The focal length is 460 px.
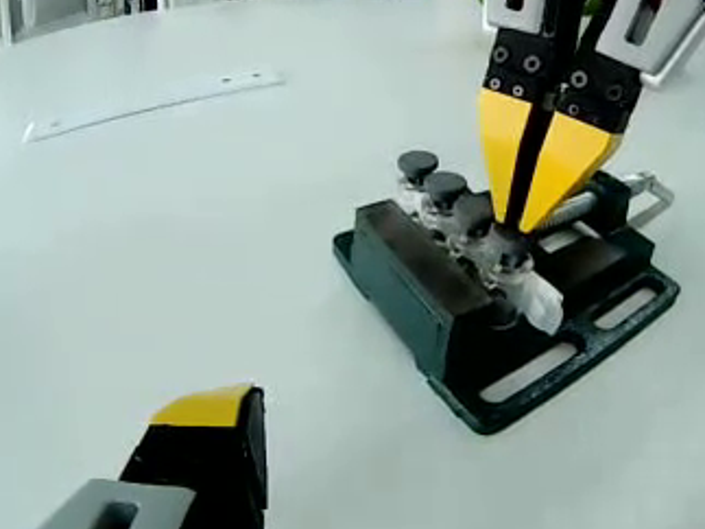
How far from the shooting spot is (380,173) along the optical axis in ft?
1.074

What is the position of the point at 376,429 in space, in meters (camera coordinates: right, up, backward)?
(0.006, -0.065, -0.175)

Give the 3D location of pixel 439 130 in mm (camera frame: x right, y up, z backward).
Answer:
(74, 117, -386)

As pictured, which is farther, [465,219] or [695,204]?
[695,204]

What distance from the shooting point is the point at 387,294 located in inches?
8.04

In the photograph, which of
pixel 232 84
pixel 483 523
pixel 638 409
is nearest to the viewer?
pixel 483 523

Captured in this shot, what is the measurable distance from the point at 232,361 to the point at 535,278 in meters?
0.136

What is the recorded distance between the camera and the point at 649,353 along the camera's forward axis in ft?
0.622

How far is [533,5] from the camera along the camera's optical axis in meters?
0.127

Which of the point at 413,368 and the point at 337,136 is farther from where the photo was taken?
the point at 337,136

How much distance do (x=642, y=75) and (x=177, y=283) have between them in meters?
0.234

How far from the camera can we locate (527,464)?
0.157m

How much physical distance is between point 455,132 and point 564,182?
26.6cm

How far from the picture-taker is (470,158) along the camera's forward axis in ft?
1.131

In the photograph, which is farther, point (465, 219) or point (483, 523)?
point (465, 219)

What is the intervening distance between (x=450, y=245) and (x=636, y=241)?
121 millimetres

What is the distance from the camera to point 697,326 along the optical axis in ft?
0.646

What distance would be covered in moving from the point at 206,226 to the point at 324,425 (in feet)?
0.503

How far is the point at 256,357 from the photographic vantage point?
8.04 inches

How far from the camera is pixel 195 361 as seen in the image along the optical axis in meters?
0.202

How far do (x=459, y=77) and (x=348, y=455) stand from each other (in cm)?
46.7

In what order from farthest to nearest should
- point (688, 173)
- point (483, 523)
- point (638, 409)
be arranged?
point (688, 173) > point (638, 409) > point (483, 523)

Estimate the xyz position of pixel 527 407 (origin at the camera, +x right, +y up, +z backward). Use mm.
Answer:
(67, -60, -173)
